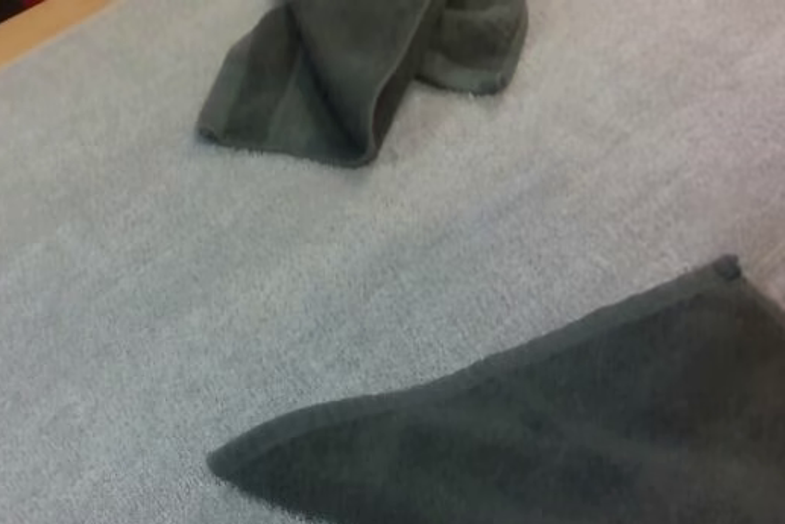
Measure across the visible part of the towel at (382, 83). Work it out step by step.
True size ≈ 17.4 cm
Edge pixels: (214, 83), (507, 83)
Apparent size = 507 - 214 = 293 px
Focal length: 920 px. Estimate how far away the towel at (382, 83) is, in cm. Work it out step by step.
Distance = focal length * true size / apparent size = 920 * 17.4 / 293 = 54.6 cm
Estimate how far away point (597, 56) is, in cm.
56.4
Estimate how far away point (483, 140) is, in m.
0.530
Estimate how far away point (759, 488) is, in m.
0.406
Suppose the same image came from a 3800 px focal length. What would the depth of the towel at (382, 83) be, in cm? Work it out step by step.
Distance = focal length * true size / apparent size = 3800 * 17.4 / 293 = 225.7 cm
